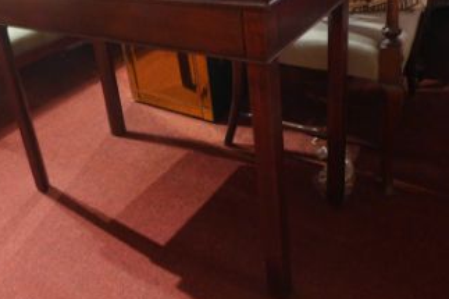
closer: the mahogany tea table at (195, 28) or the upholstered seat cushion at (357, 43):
the mahogany tea table
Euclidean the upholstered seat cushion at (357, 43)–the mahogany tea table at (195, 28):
54.8 cm
